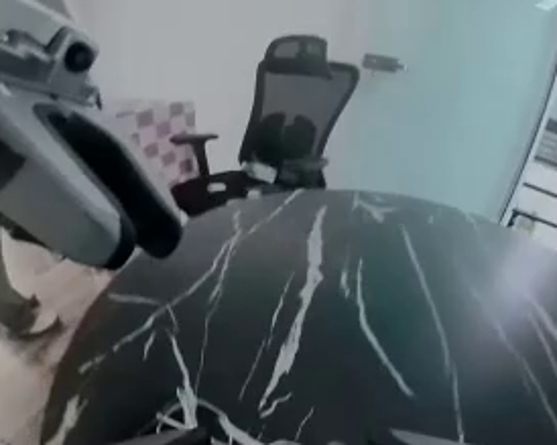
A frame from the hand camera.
* **the round black marble table located at (458, 320) z distance from camera:** 0.30 metres
* **the black office chair located at (295, 104) observed depth:** 1.44 metres
* **lens-to-spot at (324, 230) distance:** 0.47 metres
